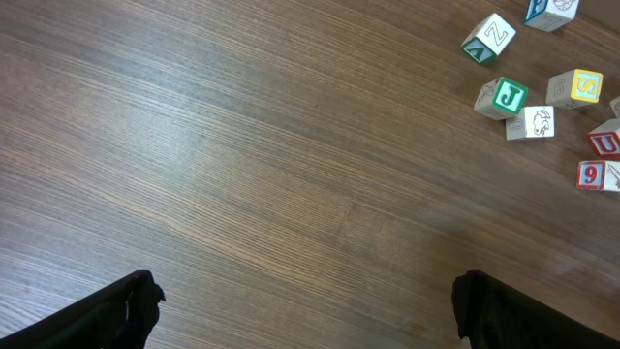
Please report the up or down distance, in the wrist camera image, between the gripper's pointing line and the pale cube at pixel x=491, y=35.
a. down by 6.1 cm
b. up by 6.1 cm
b
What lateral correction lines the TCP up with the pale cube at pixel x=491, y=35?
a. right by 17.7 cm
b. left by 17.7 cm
a
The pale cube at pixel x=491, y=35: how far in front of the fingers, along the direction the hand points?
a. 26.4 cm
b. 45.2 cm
a
